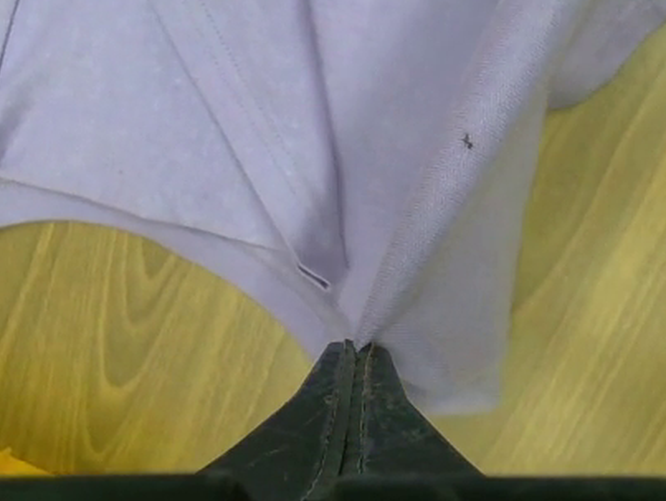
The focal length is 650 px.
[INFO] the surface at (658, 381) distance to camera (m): 0.256
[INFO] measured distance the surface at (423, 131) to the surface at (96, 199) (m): 0.141
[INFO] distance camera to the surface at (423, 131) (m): 0.254
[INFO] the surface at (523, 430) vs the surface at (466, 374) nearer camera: surface at (466, 374)
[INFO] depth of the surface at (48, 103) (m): 0.283
